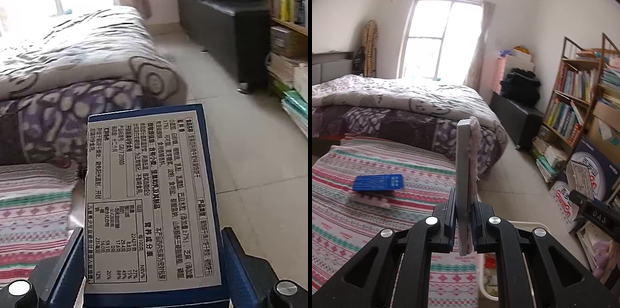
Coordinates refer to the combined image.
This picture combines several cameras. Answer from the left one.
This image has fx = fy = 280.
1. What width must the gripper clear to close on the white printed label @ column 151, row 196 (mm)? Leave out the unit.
52
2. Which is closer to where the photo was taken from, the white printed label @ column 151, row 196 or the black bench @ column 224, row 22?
white printed label
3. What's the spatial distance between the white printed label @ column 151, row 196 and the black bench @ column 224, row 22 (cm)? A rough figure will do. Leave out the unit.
123
